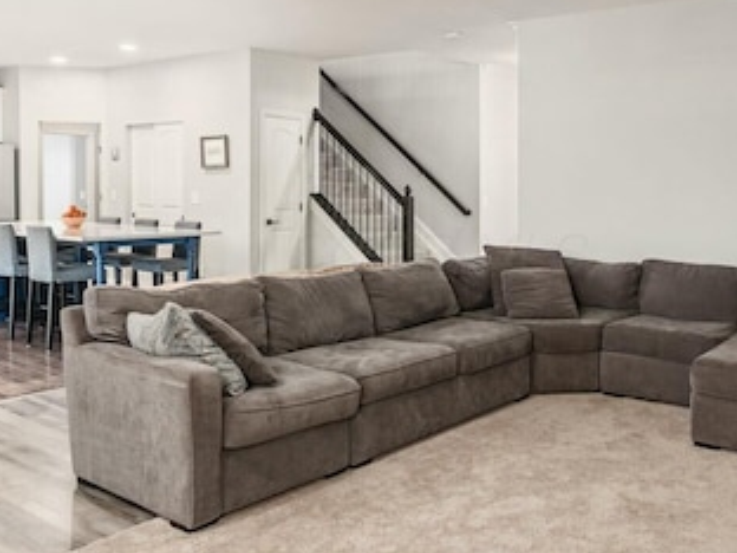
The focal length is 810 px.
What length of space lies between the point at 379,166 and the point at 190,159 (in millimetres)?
2326

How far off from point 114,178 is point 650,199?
6.85m

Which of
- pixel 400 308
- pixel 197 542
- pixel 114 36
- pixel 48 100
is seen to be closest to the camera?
pixel 197 542

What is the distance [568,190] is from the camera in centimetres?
626

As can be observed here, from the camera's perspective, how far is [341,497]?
137 inches

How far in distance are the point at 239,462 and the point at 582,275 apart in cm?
331

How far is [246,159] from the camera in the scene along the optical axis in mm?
8474

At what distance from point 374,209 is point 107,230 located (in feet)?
10.2

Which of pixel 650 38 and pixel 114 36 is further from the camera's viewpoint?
pixel 114 36

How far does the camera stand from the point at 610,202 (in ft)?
19.7

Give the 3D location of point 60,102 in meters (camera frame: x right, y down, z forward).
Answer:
(-3.69, -2.11, 10.08)

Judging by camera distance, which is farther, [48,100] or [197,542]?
[48,100]

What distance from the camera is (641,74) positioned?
578cm

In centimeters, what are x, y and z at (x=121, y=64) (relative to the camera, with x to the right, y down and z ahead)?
(-288, -250, 975)

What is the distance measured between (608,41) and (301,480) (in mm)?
4151

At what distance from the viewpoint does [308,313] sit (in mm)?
4415

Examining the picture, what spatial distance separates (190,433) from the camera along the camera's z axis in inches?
122

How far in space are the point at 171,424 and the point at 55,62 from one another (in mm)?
7619

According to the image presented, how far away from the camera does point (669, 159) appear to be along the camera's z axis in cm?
568

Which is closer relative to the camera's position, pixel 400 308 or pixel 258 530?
pixel 258 530

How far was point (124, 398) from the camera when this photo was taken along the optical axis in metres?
3.38

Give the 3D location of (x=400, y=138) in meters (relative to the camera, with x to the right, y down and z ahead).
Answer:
(0.42, -1.72, 9.96)

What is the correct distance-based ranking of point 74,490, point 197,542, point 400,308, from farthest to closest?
1. point 400,308
2. point 74,490
3. point 197,542
